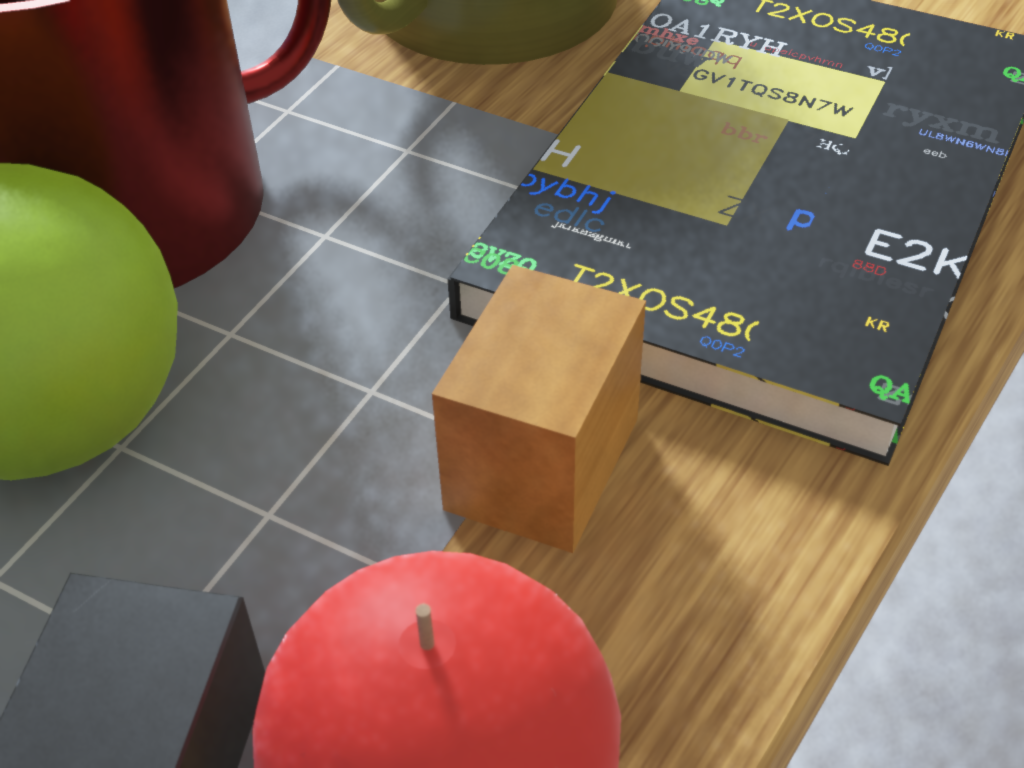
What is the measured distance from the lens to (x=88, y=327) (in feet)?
0.97

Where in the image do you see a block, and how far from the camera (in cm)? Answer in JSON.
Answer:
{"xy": [539, 406], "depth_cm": 29.1}

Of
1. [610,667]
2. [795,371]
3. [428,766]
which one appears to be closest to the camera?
[428,766]

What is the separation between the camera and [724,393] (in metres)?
0.34

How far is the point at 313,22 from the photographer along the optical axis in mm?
402

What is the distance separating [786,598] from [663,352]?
0.07 m

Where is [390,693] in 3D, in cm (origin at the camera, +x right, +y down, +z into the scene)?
(-2.0, 5.1, 22.2)

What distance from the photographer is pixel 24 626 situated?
0.30 meters

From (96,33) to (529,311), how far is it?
0.12 m

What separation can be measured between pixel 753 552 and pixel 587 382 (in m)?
0.06

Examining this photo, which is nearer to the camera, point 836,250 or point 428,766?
point 428,766

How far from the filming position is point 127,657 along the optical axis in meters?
0.26

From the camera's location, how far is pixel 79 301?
0.29 metres

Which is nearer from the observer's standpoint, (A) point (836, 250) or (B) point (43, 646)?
(B) point (43, 646)

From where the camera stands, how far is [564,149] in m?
0.39

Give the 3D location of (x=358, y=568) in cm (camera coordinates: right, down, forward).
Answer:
(-3.6, 4.3, 31.3)

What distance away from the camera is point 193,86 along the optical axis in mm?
348

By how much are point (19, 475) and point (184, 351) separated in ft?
0.21
